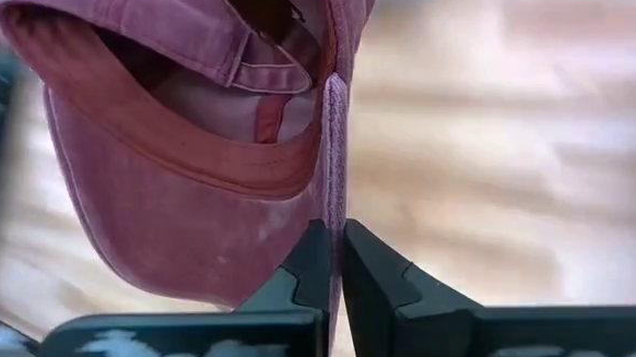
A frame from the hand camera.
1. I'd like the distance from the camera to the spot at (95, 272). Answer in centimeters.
Approx. 46.7cm.
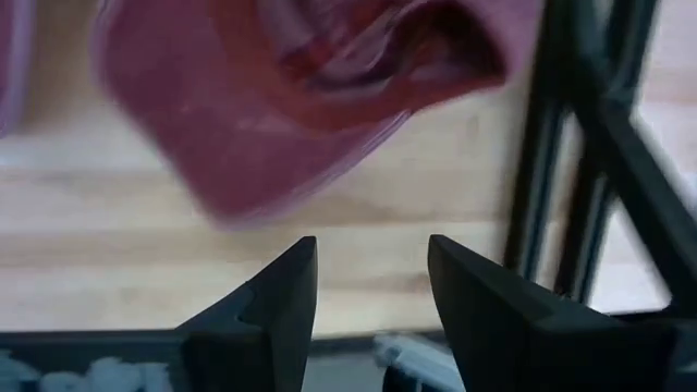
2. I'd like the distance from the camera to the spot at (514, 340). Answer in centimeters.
Approx. 6.4cm.
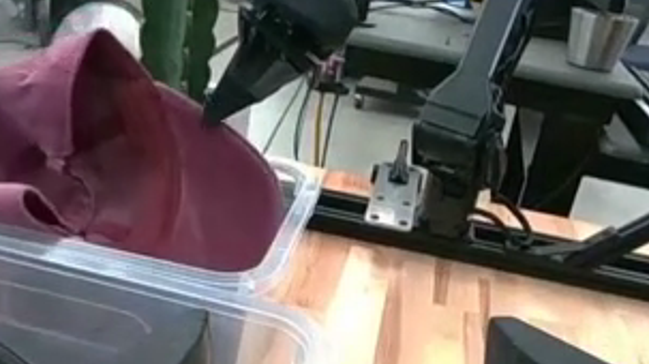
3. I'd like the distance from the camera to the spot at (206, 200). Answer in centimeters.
Approx. 44.6cm.
